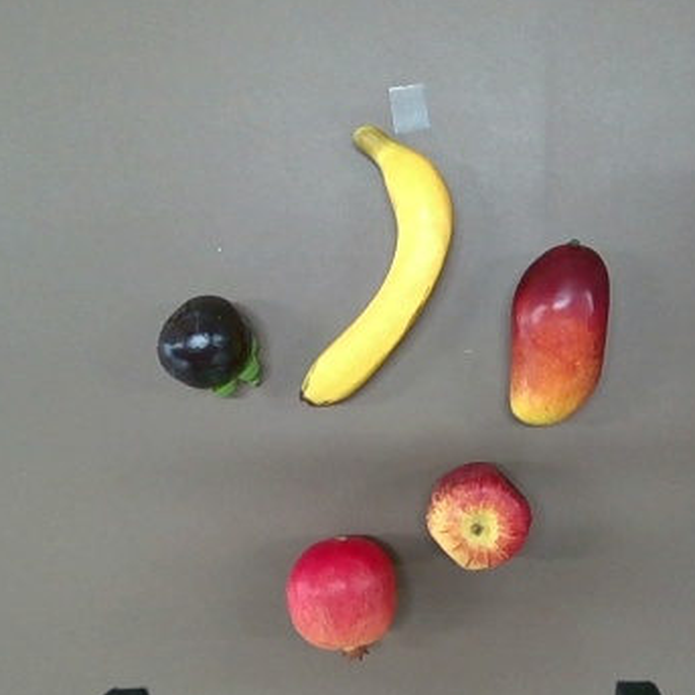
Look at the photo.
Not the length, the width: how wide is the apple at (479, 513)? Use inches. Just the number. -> 2.7
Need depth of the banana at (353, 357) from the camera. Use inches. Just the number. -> 20.5
